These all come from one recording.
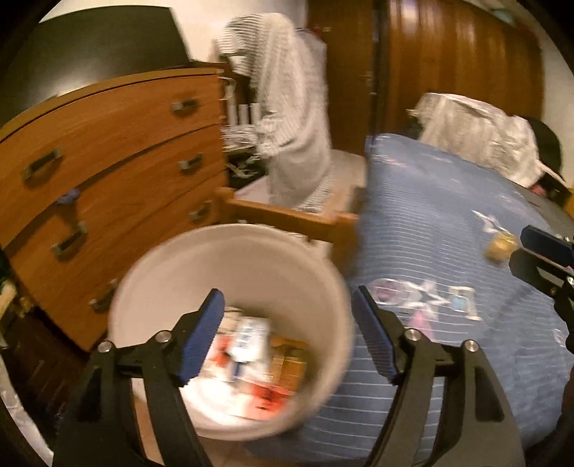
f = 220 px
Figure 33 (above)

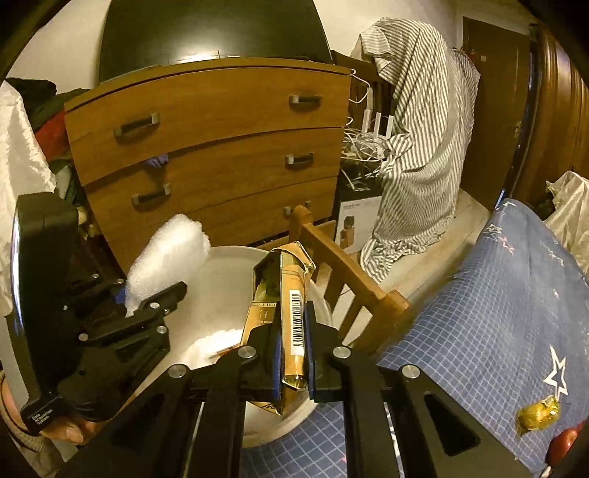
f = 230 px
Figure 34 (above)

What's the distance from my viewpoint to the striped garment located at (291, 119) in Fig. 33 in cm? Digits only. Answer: 110.1
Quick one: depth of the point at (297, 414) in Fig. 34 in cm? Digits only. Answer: 16.3
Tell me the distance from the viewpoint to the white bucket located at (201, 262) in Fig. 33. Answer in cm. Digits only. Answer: 29.3
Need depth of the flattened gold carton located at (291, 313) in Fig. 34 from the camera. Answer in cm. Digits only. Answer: 10.6
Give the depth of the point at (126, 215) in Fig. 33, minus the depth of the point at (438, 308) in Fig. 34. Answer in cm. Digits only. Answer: 16.2
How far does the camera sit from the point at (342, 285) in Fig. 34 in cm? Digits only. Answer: 34.0
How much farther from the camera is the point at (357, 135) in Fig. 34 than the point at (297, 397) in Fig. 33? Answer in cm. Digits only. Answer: 72.1
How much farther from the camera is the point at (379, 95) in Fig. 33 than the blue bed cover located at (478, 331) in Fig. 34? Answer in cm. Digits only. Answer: 155.9
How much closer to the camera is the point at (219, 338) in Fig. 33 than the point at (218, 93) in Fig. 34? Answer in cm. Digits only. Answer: 8.3
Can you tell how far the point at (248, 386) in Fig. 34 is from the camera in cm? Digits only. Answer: 6.5
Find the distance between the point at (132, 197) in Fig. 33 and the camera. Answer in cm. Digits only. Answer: 44.7
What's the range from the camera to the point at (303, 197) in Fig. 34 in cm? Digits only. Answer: 75.0
